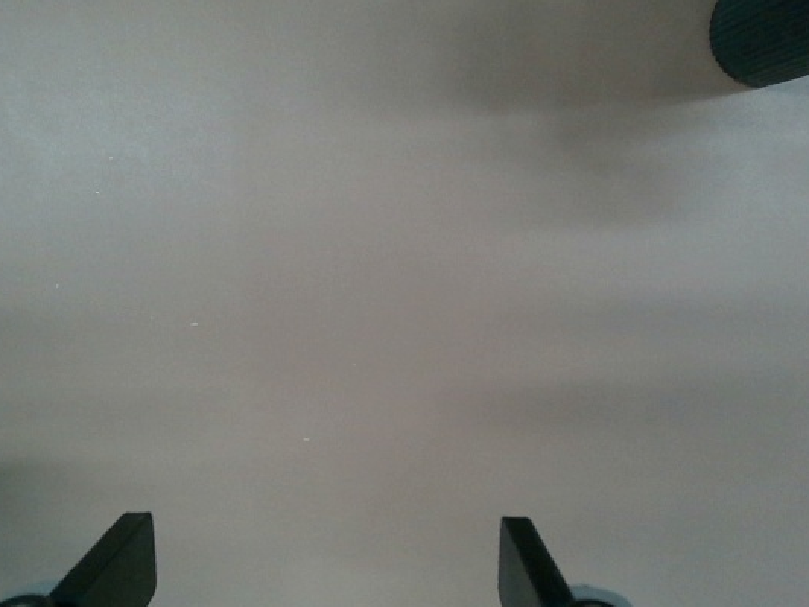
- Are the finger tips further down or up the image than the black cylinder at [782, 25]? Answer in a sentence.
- The finger tips are further down in the image.
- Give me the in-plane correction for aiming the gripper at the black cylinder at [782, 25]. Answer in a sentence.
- To point right at the black cylinder at [782, 25], I need to shift 290mm right and 229mm up.
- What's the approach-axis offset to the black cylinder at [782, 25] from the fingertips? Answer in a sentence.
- Moving straight along its axis, the tool tip reaches the level of the black cylinder at [782, 25] after 255mm.
